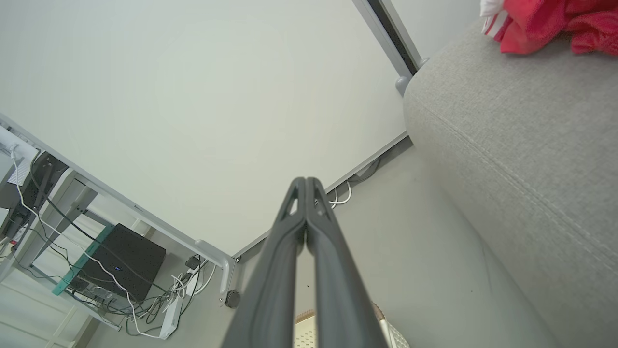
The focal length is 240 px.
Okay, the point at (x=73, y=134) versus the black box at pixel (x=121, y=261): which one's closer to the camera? the point at (x=73, y=134)
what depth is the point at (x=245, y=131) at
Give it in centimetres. 74.6 centimetres
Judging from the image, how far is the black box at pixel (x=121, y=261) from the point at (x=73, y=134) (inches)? 56.5 inches
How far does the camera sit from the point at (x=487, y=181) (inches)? 9.4 inches
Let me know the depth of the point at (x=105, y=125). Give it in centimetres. 70.5 centimetres
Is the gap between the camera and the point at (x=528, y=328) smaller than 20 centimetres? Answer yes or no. no
